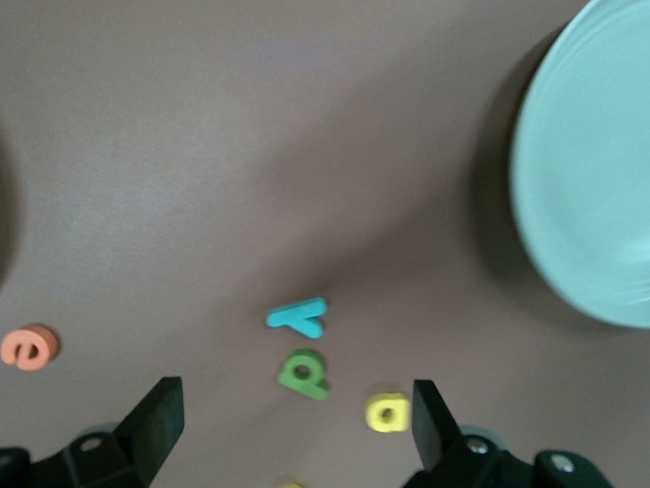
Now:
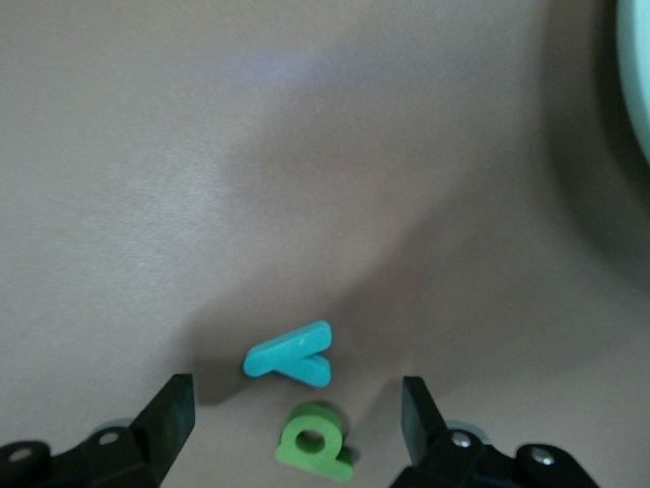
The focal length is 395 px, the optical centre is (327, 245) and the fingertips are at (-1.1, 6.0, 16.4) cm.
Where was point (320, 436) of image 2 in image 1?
[308, 370]
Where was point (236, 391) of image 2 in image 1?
[259, 334]
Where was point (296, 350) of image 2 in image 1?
[300, 314]
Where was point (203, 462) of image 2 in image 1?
[230, 379]
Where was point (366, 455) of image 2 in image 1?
[337, 386]
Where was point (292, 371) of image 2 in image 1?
[297, 326]
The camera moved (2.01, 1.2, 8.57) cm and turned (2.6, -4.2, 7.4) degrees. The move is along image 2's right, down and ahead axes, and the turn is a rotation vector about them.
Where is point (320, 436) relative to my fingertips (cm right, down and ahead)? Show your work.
In image 1: (308, 370)
Lens distortion: small
With the camera's turn undone = (308, 370) rotated by (-2.6, 4.2, -7.4) degrees = (355, 390)
Disparity in y = 390 - 436 = -46 px
Pixels from centre = 390 - 245 = 145 px
Depth = (focal length * move down - pixels from centre * move ahead) / disparity = (395 * 1.2 - 145 * 8.57) / (-46) = (474 - 1242.65) / (-46) = -768.65 / (-46) = 16.7 cm
Right of the camera = (x - centre x) * depth / focal length = (320 - 327) * 16.7 / 395 = -0.3 cm
Down from the camera = (y - centre y) * depth / focal length = (436 - 245) * 16.7 / 395 = 8.1 cm
From the fingertips = (right, down, depth) - fingertips = (-0.3, 8.1, 16.7) - (-1.1, 6.0, 16.4) = (0.8, 2.1, 0.3) cm
If I closed now, would that point be between the fingertips? no
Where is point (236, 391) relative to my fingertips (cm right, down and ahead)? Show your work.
In image 1: (259, 334)
Lens distortion: small
With the camera's turn undone = (259, 334) rotated by (-2.6, 4.2, -7.4) degrees = (301, 358)
Disparity in x = 301 - 236 = 65 px
Pixels from centre = 301 - 327 = -26 px
Depth = (focal length * move right - pixels from centre * move ahead) / disparity = (395 * 2.01 - (-26) * 8.57) / 65 = (793.95 - (-222.82)) / 65 = 1016.77 / 65 = 15.6 cm
Right of the camera = (x - centre x) * depth / focal length = (236 - 327) * 15.6 / 395 = -3.6 cm
Down from the camera = (y - centre y) * depth / focal length = (391 - 245) * 15.6 / 395 = 5.8 cm
From the fingertips = (right, down, depth) - fingertips = (-3.6, 5.8, 15.6) - (-1.1, 6.0, 16.4) = (-2.5, -0.2, -0.8) cm
If I closed now, would that point be between the fingertips? maybe
